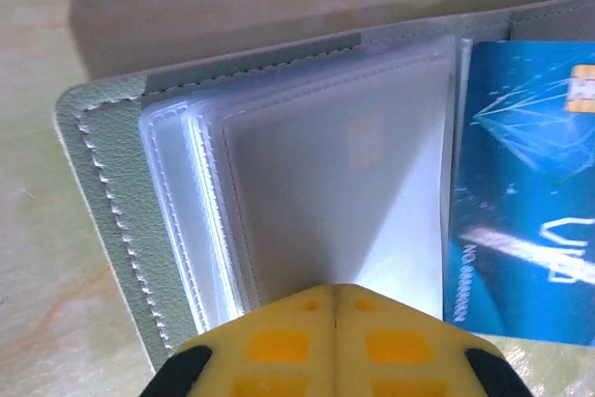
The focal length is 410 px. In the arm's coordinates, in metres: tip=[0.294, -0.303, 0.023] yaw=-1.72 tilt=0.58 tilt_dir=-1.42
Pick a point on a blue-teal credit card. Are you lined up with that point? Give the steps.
Blue-teal credit card: pixel (562, 122)
Going straight down, the gripper lands at: (335, 280)
Offset right in the image: about 0.052 m
Offset up in the image: about 0.035 m
Image right, in the arm's axes = (cos(yaw), sin(yaw)) = (cos(-1.72), sin(-1.72)) = (-0.149, -0.989)
Image up, in the arm's axes = (-sin(yaw), cos(yaw)) = (0.989, -0.149)
Move = offset right * image right + offset up * image up = 0.052 * (-0.149, -0.989) + 0.035 * (0.989, -0.149) = (0.027, -0.057) m
New position = tip + move = (0.294, -0.303) + (0.027, -0.057) = (0.321, -0.360) m
Distance to move = sqrt(0.027^2 + (-0.057)^2) = 0.063 m
Lined up (within 0.02 m)? 0.063 >= 0.02, so no
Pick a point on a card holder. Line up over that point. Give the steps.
Card holder: pixel (101, 122)
Going straight down, the gripper lands at: (335, 280)
Offset right in the image: about -0.042 m
Offset up in the image: about 0.043 m
Image right, in the arm's axes = (cos(yaw), sin(yaw)) = (cos(-1.72), sin(-1.72)) = (-0.149, -0.989)
Image up, in the arm's axes = (-sin(yaw), cos(yaw)) = (0.989, -0.149)
Move = offset right * image right + offset up * image up = -0.042 * (-0.149, -0.989) + 0.043 * (0.989, -0.149) = (0.049, 0.035) m
New position = tip + move = (0.294, -0.303) + (0.049, 0.035) = (0.343, -0.268) m
Distance to move = sqrt(0.049^2 + 0.035^2) = 0.060 m
Lined up before moving (within 0.02 m)? 0.060 >= 0.02, so no
